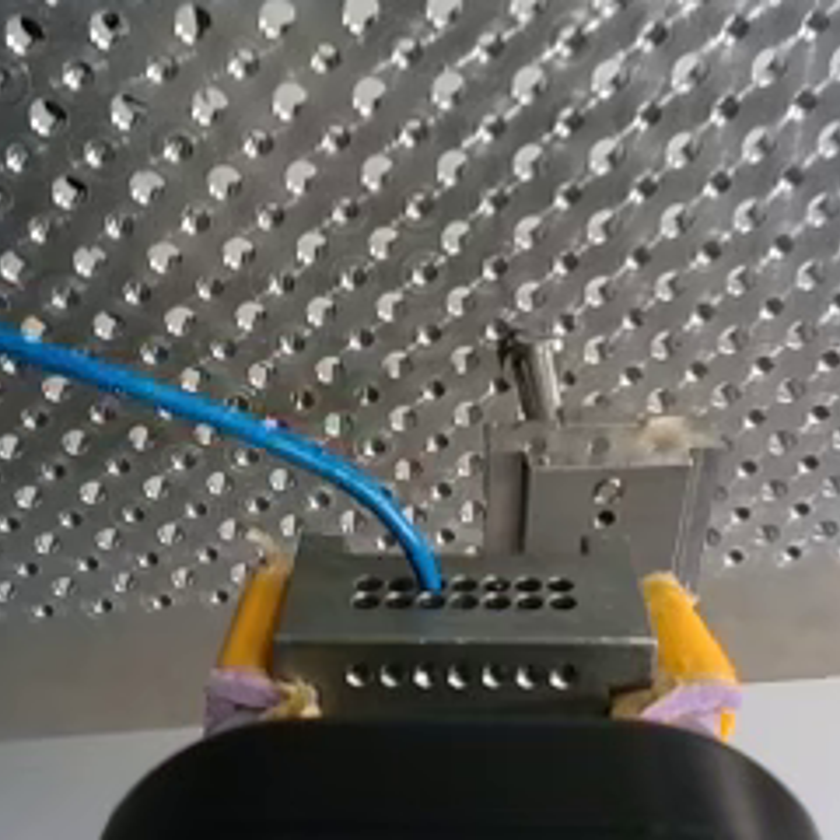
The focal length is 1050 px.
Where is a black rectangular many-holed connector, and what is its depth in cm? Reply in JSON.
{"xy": [516, 642], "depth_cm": 11.3}
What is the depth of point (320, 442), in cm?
33.0
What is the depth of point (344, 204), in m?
0.283
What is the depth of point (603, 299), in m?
0.305
